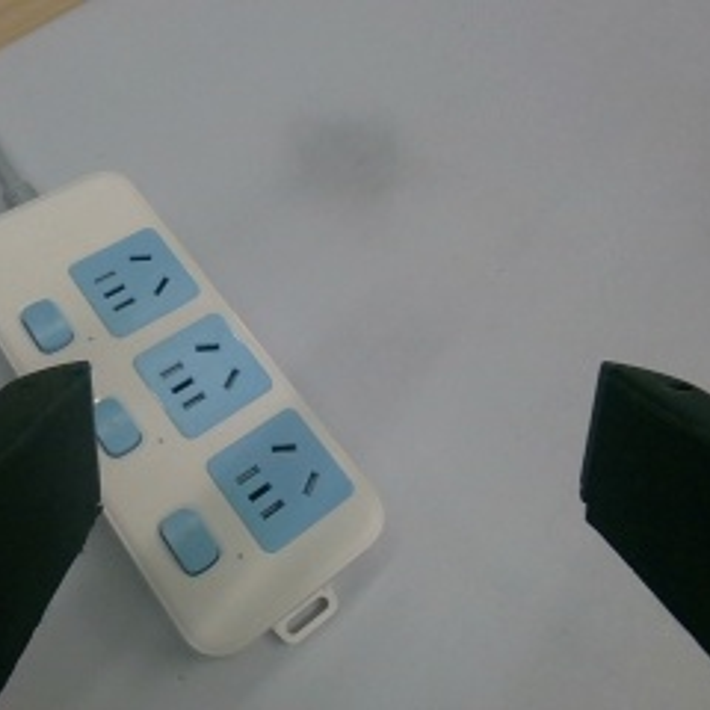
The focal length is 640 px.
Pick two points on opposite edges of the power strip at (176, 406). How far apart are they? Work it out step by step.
Physical size ≈ 17.4 cm
Endpoints: (42, 199), (319, 626)
Size in the image = √((319 − 42)² + (626 − 199)²) = 509 px
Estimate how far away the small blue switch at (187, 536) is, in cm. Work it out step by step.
Physical size ≈ 1.8 cm
Endpoints: (173, 513), (206, 568)
Size in the image = √((206 − 173)² + (568 − 513)²) = 64 px
Distance from the camera = focal length × physical size ÷ size in the image = 640 × 1.8 ÷ 64 = 18.0 cm
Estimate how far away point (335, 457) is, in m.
0.20
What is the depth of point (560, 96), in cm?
33.2
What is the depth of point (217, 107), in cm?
29.9
